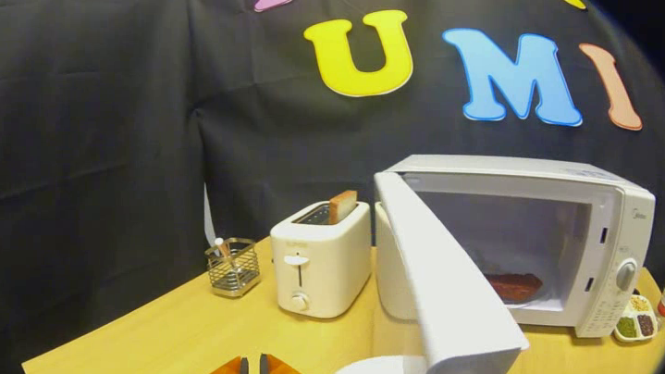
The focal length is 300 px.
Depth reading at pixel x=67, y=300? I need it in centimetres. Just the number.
49.7
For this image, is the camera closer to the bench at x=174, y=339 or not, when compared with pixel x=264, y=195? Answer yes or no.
yes
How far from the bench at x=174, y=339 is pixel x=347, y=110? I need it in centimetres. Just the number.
74.4
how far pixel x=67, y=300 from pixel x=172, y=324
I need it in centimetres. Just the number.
40.9
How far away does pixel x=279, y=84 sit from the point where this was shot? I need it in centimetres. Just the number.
86.4
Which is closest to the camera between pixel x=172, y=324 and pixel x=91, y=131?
pixel x=172, y=324
